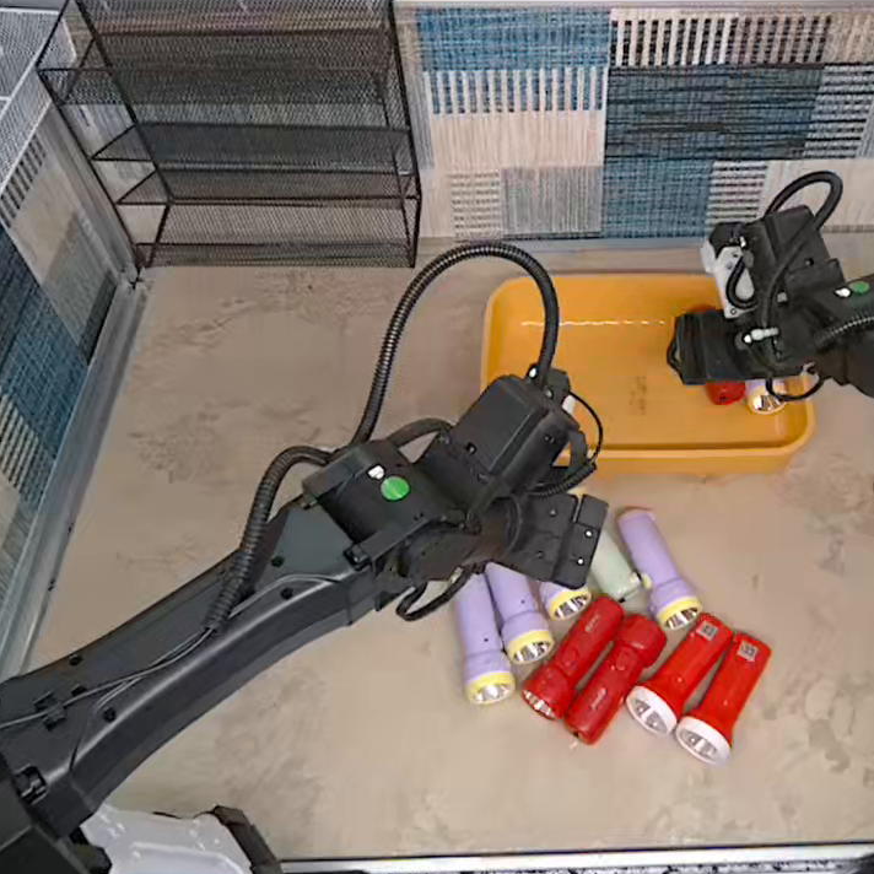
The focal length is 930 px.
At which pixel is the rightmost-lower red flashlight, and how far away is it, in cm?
(705, 732), 79.7 cm
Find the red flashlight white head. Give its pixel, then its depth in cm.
(679, 676), 83.7 cm
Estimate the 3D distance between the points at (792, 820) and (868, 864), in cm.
6.6
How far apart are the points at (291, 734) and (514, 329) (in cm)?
49.1
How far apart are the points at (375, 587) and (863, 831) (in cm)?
55.7
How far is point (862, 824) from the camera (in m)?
0.795
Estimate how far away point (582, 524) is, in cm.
68.5
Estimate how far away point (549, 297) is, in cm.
63.4
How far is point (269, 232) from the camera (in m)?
1.246
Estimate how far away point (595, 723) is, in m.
0.821
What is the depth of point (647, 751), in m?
0.831
